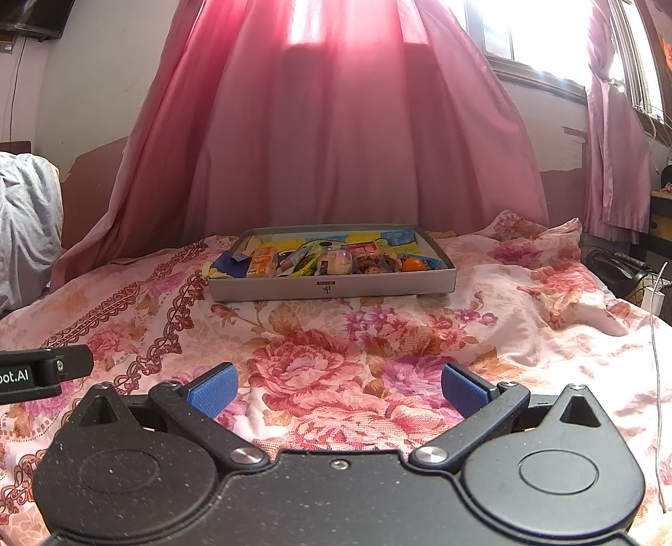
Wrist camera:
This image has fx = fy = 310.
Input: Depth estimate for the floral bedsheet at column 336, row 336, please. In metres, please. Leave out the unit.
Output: 0.402
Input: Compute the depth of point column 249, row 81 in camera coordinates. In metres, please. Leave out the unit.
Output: 0.608
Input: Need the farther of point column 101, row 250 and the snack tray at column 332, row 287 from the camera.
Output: point column 101, row 250
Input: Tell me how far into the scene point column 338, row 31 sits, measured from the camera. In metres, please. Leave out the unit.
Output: 0.581
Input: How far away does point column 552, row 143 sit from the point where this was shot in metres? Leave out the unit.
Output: 0.665
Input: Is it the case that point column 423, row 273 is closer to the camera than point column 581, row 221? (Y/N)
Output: Y
